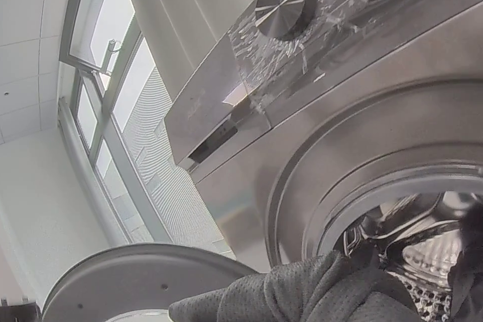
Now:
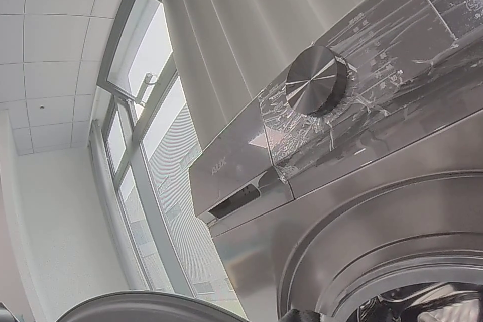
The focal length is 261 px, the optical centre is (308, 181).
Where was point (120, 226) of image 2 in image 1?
[102, 202]
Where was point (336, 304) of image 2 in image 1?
[322, 231]
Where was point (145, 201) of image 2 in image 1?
[124, 174]
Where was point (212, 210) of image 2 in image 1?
[191, 155]
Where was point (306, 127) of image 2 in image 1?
[278, 53]
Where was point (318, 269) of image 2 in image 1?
[301, 199]
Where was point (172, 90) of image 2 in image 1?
[138, 54]
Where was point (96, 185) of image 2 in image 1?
[72, 165]
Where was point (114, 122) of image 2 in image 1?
[81, 97]
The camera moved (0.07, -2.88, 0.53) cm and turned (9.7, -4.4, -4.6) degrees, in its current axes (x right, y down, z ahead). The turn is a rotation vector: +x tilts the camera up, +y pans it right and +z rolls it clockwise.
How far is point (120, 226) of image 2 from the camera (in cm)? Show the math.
Same point in image 1: (102, 202)
Lens distortion: too large to triangulate
Depth ≈ 281.3 cm
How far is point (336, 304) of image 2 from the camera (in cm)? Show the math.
Same point in image 1: (322, 231)
Lens distortion: too large to triangulate
Depth ≈ 27.2 cm
